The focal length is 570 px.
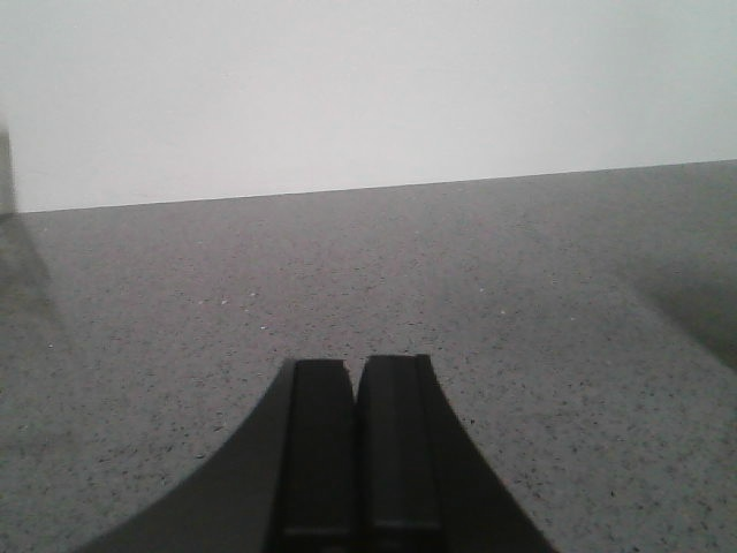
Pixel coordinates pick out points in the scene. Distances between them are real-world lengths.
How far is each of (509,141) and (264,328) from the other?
41.0 cm

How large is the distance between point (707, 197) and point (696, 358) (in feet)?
1.016

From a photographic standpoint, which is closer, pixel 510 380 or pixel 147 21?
pixel 510 380

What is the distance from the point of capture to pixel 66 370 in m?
0.343

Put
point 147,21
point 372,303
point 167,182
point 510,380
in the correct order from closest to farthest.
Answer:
point 510,380 → point 372,303 → point 147,21 → point 167,182

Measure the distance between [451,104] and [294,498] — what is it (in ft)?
2.006

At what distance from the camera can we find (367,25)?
0.605m

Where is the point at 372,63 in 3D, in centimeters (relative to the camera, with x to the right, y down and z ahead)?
(1.9, -20.5, 62.0)

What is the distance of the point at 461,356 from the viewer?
33.4 centimetres

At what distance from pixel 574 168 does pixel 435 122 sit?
0.176m

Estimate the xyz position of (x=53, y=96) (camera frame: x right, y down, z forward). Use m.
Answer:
(-0.323, -0.168, 0.615)

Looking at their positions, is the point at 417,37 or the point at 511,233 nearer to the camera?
the point at 511,233

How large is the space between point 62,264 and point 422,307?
324 mm

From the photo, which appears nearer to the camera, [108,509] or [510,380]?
[108,509]

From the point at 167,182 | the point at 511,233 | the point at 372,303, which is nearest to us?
the point at 372,303

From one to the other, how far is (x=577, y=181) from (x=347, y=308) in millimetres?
368

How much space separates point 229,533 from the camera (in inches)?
2.53

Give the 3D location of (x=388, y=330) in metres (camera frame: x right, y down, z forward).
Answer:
(0.021, 0.050, 0.367)

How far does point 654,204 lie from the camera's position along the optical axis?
0.554 meters

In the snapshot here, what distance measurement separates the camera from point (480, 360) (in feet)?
1.078

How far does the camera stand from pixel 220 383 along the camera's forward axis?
1.068 ft

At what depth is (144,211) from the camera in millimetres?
634

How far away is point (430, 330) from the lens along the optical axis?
0.364 meters
